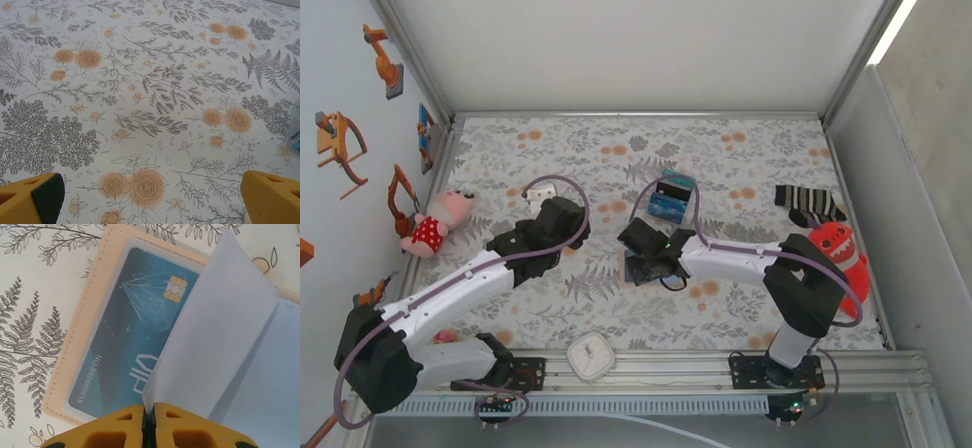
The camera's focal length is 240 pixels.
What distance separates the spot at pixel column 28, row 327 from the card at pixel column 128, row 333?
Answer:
5.8 cm.
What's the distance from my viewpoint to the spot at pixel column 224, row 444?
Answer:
6.4 cm.
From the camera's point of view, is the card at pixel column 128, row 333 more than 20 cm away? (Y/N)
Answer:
N.
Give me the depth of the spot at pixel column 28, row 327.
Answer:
13.2 cm.
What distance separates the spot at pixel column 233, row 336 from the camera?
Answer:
11.6 cm.
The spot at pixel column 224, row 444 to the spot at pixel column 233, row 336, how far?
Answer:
6.3 cm.
